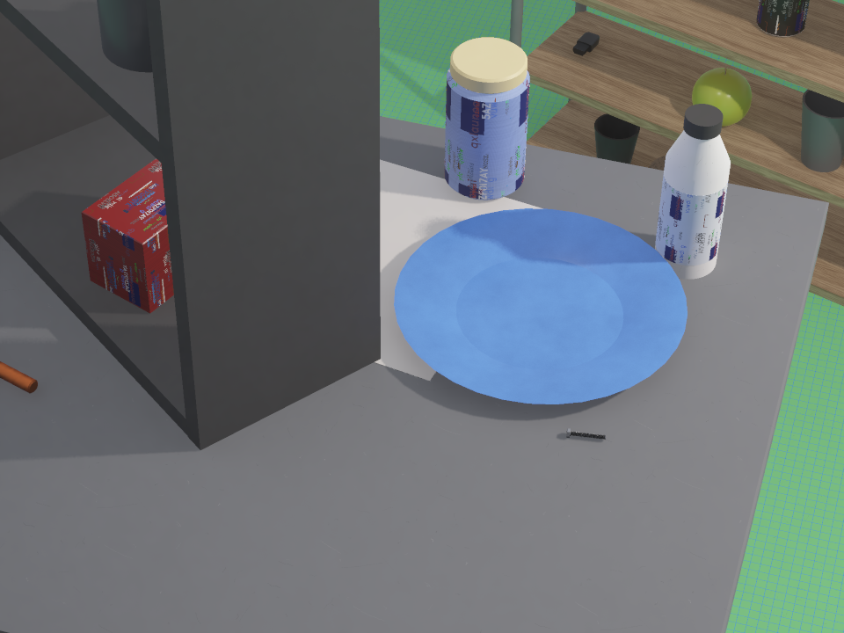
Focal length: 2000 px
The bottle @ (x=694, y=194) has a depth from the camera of 5.2 feet.
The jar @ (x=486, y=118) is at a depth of 5.5 feet.
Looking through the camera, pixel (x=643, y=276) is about 5.4 feet away.
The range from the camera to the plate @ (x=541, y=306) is 5.3 feet.
